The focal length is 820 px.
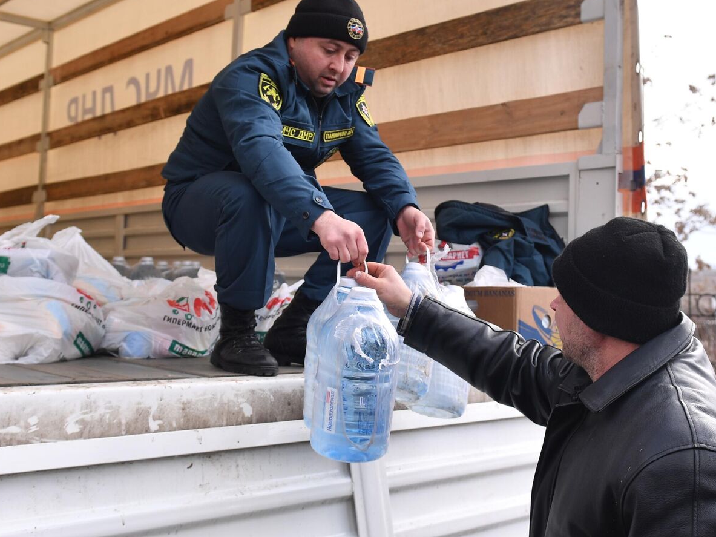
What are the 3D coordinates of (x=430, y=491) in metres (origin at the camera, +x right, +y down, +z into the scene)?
(0.21, 0.64, 2.34)

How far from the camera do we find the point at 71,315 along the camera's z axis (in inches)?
110

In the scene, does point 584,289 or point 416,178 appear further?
point 416,178

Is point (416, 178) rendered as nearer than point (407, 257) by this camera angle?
No

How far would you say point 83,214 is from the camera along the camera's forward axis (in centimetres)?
667

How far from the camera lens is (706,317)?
754 centimetres

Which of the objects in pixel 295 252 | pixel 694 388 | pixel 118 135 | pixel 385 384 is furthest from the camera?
pixel 118 135

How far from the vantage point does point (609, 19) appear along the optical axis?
327 centimetres

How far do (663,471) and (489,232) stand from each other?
7.59 ft

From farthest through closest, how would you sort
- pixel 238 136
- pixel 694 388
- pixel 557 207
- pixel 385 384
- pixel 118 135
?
1. pixel 118 135
2. pixel 557 207
3. pixel 238 136
4. pixel 385 384
5. pixel 694 388

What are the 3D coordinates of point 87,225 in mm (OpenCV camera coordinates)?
(-2141, -340, 6624)

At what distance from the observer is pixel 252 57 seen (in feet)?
8.27

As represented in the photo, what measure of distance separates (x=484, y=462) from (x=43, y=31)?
6.38m

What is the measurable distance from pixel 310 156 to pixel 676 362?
159 centimetres

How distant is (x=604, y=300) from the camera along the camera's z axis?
1484 mm

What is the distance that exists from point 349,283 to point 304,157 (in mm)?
840

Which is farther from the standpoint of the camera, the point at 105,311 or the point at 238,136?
the point at 105,311

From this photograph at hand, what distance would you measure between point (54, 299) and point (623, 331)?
1987 mm

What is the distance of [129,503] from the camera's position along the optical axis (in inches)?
69.4

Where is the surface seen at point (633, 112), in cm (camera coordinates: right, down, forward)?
(110, -62, 326)

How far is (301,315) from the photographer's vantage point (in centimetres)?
268

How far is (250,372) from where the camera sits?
2267mm

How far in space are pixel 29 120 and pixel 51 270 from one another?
4.83m
